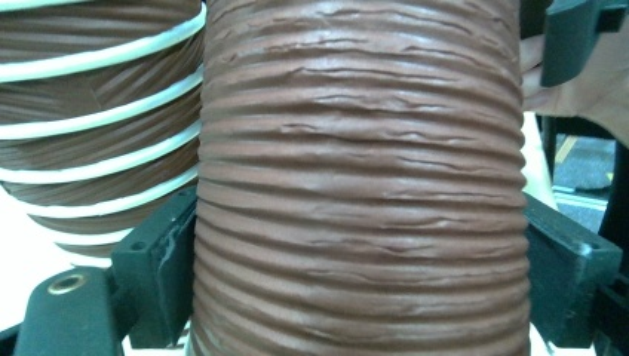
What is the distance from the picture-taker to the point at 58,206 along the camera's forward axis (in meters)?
0.10

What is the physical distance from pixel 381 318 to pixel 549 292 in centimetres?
4.0

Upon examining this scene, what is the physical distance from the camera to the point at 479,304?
55 mm

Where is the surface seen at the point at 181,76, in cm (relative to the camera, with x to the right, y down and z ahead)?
(-4.3, -3.3, 10.4)

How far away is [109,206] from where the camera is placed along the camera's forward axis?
0.10 meters

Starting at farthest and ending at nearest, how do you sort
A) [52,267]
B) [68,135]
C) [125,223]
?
[52,267], [125,223], [68,135]

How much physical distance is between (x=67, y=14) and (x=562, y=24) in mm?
125

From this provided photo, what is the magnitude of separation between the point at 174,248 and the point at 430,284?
0.05 metres

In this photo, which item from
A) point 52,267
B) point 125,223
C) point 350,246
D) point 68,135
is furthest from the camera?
point 52,267

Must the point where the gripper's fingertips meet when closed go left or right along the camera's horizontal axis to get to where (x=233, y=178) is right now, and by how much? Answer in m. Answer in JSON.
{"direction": "left", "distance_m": 0.025}

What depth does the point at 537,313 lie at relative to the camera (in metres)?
0.07

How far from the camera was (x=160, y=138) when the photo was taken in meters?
0.10

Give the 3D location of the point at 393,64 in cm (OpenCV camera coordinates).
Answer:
(1.3, -1.9, 5.4)

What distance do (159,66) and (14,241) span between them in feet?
0.82

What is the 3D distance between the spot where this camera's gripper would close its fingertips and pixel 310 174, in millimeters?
61

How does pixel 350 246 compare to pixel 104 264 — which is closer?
pixel 350 246

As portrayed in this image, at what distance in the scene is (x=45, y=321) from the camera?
0.05 meters

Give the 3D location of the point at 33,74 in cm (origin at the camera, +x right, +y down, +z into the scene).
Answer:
(-6.8, -2.5, 7.7)

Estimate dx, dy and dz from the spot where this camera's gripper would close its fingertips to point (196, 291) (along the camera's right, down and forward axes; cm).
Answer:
(-3.5, 1.7, -4.5)

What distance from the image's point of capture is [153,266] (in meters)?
0.06

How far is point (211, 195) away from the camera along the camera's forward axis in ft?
0.21

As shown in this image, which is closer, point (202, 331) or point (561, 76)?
point (202, 331)

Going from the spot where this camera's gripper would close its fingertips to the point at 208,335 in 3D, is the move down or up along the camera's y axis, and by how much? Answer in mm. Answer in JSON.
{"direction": "down", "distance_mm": 23}

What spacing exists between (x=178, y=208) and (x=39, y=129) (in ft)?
0.15

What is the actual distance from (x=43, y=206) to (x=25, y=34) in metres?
0.06

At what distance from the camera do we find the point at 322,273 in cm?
5.3

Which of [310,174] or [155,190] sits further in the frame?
[155,190]
